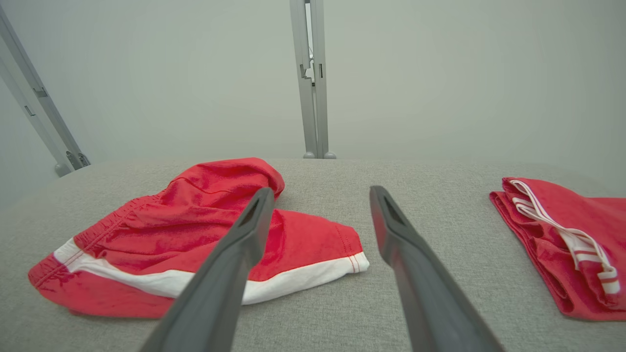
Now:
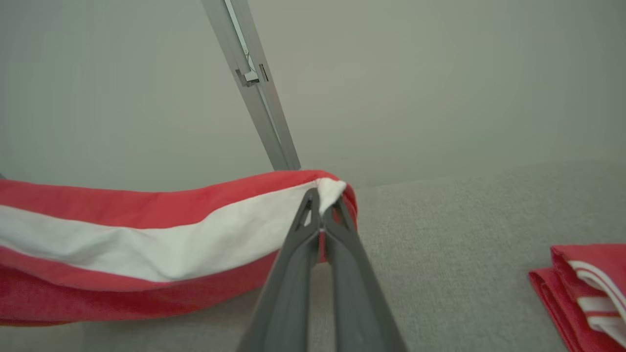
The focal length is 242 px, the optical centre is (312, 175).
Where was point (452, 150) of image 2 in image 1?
[449, 158]
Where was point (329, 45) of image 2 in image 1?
[374, 61]
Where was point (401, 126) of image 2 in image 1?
[414, 131]
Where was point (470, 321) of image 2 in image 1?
[454, 209]
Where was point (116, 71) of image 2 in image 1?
[204, 46]
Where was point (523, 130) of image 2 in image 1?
[504, 151]
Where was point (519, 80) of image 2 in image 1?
[505, 112]
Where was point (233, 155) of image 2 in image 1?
[276, 132]
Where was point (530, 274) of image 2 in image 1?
[490, 194]
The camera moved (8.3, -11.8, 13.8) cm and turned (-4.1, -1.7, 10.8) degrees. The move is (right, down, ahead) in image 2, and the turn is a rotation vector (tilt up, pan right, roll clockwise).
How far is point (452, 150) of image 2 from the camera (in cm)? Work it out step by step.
Same point in image 1: (449, 158)
Lens distortion: small
Corrected for the turn = (449, 158) rotated by (4.1, 1.7, -10.8) degrees = (453, 113)
Disparity in y = 113 - 150 = -37 px
Pixels from centre = 113 - 175 = -62 px
Depth = (focal length × move down - pixels from centre × move ahead) / disparity = (242 × (-11.8) - (-62) × 13.8) / (-37) = (-2855.6 - (-855.6)) / (-37) = -2000 / (-37) = 54.1 cm
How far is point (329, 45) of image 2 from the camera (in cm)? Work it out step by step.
Same point in image 1: (374, 61)
Lens distortion: small
Corrected for the turn = (374, 61) rotated by (4.1, 1.7, -10.8) degrees = (359, 27)
Disparity in x = 359 - 329 = 30 px
Pixels from centre = 359 - 312 = 47 px
Depth = (focal length × move right - pixels from centre × move ahead) / disparity = (242 × 8.3 - 47 × 13.8) / 30 = (2008.6 - 648.6) / 30 = 1360 / 30 = 45.3 cm
